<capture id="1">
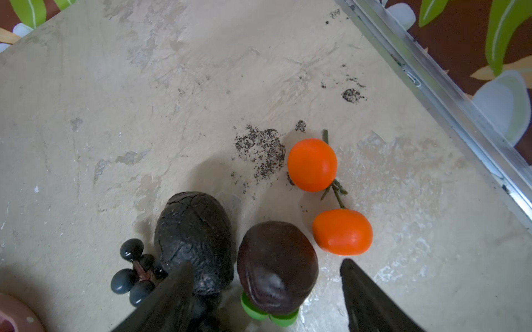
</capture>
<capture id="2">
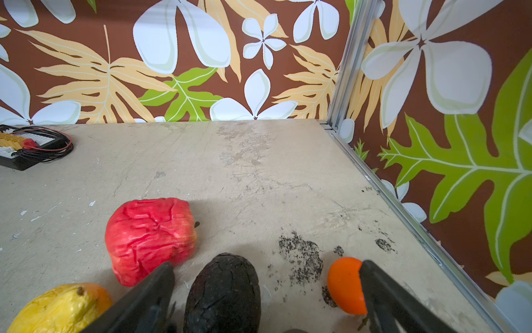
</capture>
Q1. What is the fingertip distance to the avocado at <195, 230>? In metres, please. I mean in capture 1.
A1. 0.064m

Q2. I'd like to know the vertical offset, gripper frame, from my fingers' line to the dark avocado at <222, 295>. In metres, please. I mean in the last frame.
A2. down: 0.044m

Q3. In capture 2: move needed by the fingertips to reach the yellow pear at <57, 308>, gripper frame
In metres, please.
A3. left: 0.132m / down: 0.040m / forward: 0.005m

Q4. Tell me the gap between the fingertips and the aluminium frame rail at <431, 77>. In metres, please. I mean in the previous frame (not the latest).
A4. 0.256m

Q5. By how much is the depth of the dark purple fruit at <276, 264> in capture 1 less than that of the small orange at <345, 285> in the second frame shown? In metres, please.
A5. 0.041m

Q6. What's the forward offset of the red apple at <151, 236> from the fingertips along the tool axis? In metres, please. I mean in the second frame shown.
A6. 0.049m

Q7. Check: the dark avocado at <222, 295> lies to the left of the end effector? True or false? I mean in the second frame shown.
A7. true

